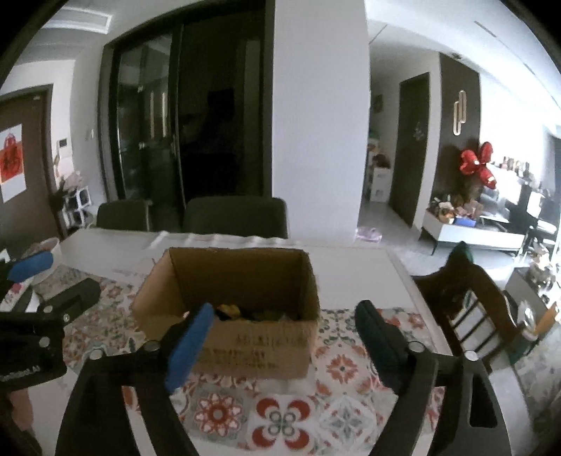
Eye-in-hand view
Pixel <135, 112> vs pixel <289, 75>: how much deeper into the scene is the first?
[1] 0.20 m
[2] 0.30 m
[3] 0.44 m
[4] 0.65 m

[1] 0.20 m

Work out how far pixel <307, 336> is from the camera's viewpoint.
[1] 0.22 m
[2] 0.15 m

[1] 0.22 m

What's the z-distance of pixel <228, 64> from the camera?
[1] 0.60 m
[2] 0.17 m
[3] 1.14 m
[4] 0.32 m

[3] 1.14 m

Is pixel <168, 179> out past 0.9 m from the camera?
[1] Yes
[2] No

[1] Yes

Let me check the distance from pixel <168, 179> to pixel <343, 216>.
[1] 1.38 m
[2] 0.74 m

[1] 1.38 m

Please report the distance between the lens and pixel <343, 216>.
[1] 1.46 m
[2] 2.95 m

[1] 1.46 m

